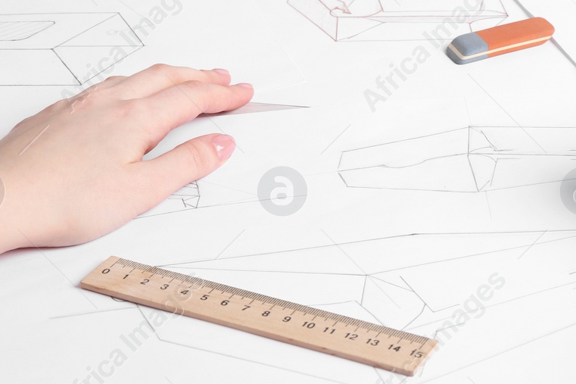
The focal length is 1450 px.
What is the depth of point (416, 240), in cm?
70.3
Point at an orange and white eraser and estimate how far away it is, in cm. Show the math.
Location: (500, 40)
Edge pixels: (446, 54), (552, 26)
Size in the image = √((552 − 446)² + (54 − 26)²) = 110 px
True size ≈ 6.3 cm
Depth = focal length × true size ÷ size in the image = 1450 × 6.3 ÷ 110 = 83.0 cm
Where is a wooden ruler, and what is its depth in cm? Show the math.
Location: (260, 315)
Edge pixels: (86, 276), (428, 357)
Size in the image = √((428 − 86)² + (357 − 276)²) = 351 px
True size ≈ 16.0 cm
Depth = focal length × true size ÷ size in the image = 1450 × 16.0 ÷ 351 = 66.1 cm
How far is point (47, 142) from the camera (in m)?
0.730
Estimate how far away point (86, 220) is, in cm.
70.4
